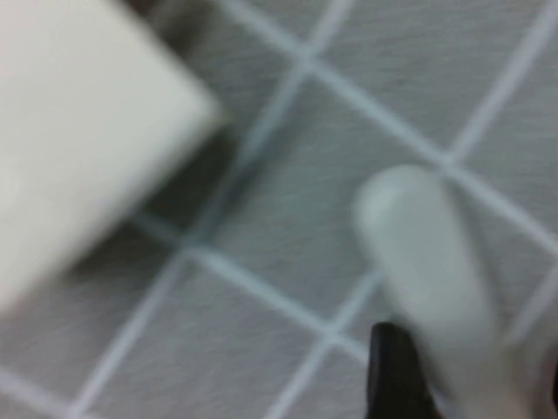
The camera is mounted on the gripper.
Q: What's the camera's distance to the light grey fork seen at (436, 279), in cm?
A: About 12.2cm
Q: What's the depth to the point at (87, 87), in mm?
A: About 80mm
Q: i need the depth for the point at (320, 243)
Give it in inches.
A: About 4.8in
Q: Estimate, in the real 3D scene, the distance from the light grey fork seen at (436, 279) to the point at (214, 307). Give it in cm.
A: About 5.1cm
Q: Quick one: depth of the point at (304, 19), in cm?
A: About 11.1cm
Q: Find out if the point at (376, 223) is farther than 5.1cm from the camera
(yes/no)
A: Yes
